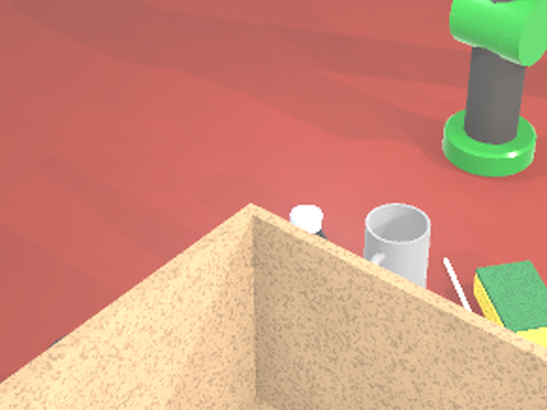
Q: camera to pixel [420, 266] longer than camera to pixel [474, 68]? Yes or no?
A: no
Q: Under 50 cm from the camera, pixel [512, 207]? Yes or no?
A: no
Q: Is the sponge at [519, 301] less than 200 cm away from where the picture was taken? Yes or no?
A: yes
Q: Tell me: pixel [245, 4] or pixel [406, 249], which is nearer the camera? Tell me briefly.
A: Going with pixel [406, 249].
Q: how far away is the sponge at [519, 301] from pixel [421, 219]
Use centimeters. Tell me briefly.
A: Somewhere around 13.1 cm.
